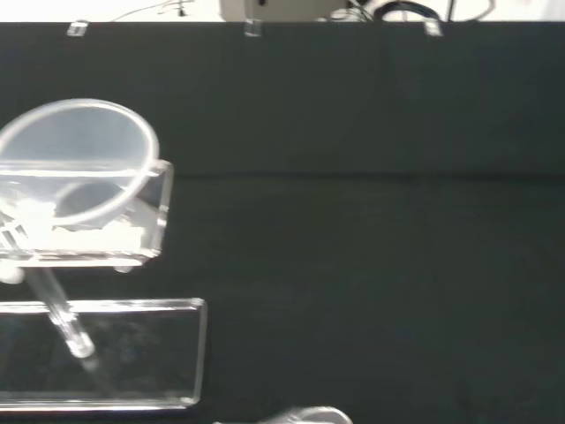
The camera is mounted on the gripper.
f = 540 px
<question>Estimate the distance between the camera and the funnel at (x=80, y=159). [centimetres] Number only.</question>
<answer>33.7</answer>
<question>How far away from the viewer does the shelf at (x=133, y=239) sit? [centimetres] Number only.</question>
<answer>30.9</answer>
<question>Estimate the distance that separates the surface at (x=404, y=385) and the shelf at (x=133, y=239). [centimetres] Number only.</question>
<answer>26.5</answer>
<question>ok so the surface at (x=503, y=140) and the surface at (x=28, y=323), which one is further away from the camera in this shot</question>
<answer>surface at (x=503, y=140)</answer>
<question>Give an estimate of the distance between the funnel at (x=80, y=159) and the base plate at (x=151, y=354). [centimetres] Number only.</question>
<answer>20.0</answer>
